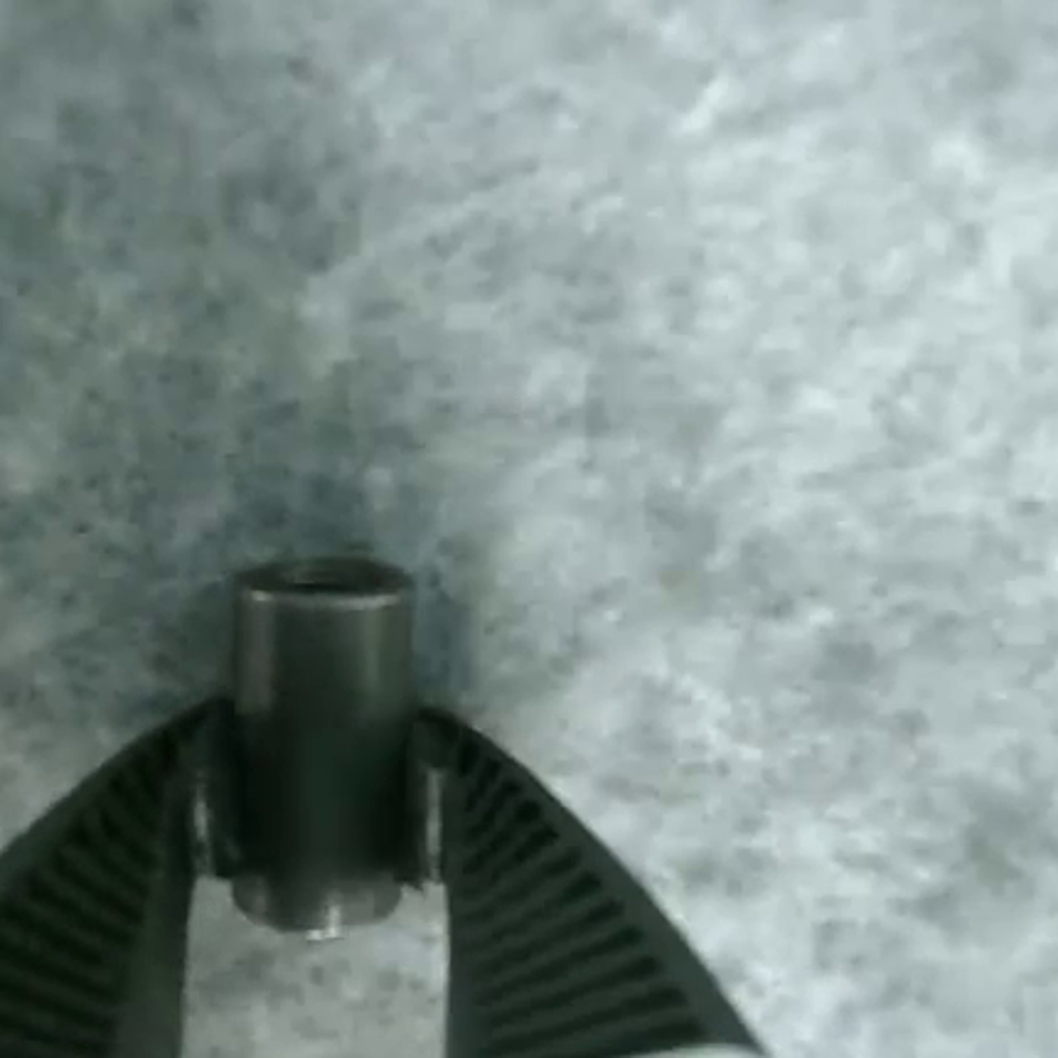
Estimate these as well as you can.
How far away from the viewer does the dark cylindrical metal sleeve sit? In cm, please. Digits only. 10.2
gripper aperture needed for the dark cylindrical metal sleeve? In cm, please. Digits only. 1.6
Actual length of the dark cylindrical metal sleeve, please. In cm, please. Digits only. 3.6
